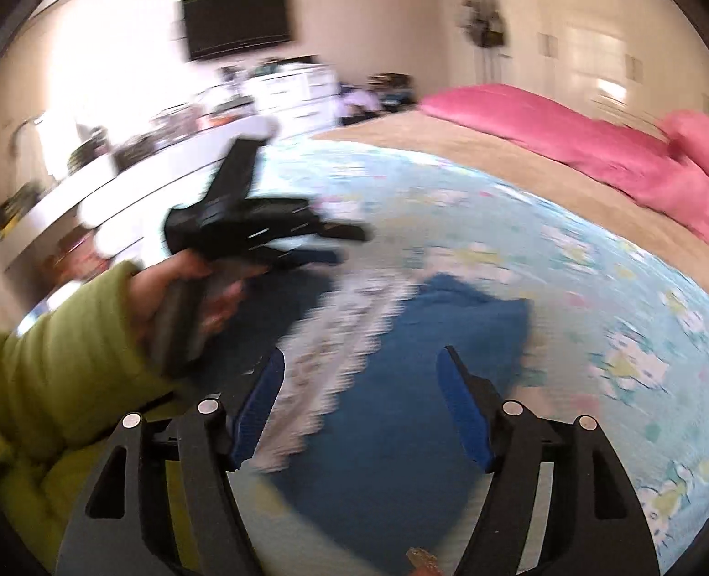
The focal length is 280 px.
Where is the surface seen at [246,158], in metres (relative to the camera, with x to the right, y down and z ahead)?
(-0.093, -0.110, 0.211)

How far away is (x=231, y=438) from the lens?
0.065 metres

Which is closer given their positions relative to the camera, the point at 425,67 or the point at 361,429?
the point at 361,429

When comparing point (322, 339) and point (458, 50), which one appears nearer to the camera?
point (322, 339)

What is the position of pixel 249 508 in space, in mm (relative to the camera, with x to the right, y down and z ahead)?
(-77, 161, 147)

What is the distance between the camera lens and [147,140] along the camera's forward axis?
46.52 inches

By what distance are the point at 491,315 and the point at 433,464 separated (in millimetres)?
133

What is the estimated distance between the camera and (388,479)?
15.2 centimetres

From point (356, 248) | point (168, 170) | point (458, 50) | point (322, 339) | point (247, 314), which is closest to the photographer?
point (322, 339)

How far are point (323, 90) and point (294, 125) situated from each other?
0.324 m

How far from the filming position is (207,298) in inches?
8.00

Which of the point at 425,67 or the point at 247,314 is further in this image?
the point at 425,67

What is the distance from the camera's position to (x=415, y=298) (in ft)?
0.816

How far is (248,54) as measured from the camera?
4.328 ft

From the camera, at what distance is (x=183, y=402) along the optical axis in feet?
0.687

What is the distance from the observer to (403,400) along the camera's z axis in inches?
7.49

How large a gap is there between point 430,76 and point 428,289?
3267 millimetres

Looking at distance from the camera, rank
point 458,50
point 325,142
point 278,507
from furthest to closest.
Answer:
point 458,50, point 325,142, point 278,507

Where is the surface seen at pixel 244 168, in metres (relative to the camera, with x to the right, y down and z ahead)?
(-0.093, -0.100, 0.209)

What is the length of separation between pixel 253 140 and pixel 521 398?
315 millimetres

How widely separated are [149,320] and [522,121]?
1.080m

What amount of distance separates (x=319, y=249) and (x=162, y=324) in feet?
0.578

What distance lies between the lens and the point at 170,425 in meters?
0.068
